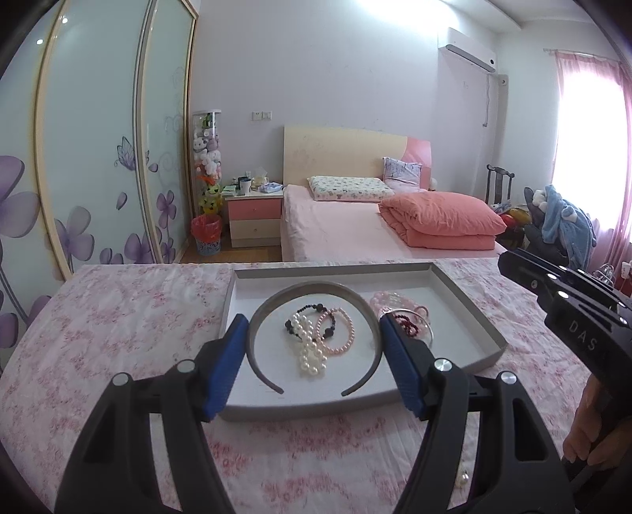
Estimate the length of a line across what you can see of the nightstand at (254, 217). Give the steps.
True span: about 45.2 cm
Opposite edges: (254, 191), (256, 246)
Span in pixels = sqrt((256 - 254)^2 + (246 - 191)^2) = 55 px
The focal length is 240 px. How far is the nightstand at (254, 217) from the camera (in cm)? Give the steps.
Distance = focal length * true span / span in pixels = 240 * 45.2 / 55 = 197.2 cm
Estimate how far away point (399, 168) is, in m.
2.013
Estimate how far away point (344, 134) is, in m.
1.934
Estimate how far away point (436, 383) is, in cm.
6.7
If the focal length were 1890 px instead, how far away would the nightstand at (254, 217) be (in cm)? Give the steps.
Distance = focal length * true span / span in pixels = 1890 * 45.2 / 55 = 1553.2 cm
